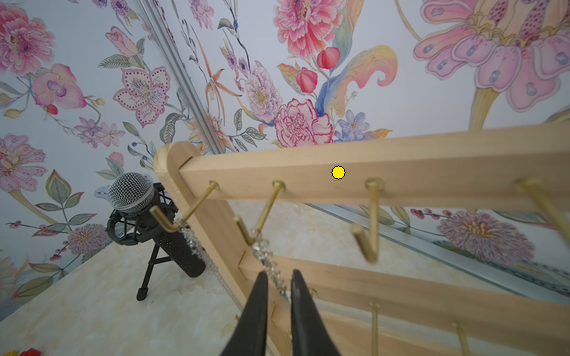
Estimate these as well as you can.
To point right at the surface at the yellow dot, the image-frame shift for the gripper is up.
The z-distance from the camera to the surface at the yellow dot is 77 mm.
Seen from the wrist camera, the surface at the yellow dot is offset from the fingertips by 23 mm right.
